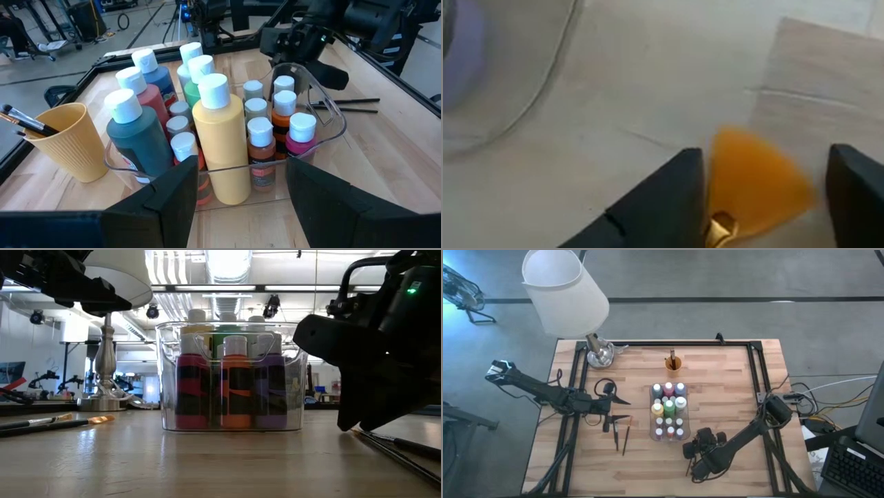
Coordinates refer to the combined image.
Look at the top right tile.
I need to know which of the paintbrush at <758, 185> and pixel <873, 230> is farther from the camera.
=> That's the paintbrush at <758, 185>.
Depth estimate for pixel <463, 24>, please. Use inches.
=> Roughly 4.6 inches.
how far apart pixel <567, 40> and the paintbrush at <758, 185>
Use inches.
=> Somewhere around 2.1 inches.
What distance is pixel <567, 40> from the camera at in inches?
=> 4.7 inches or so.
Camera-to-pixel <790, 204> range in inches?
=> Close to 4.1 inches.
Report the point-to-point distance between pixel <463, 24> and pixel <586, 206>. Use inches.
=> Roughly 1.9 inches in a straight line.
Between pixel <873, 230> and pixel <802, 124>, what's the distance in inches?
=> My estimate is 1.2 inches.
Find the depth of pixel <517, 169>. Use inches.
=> Pixel <517, 169> sits about 4.6 inches away.
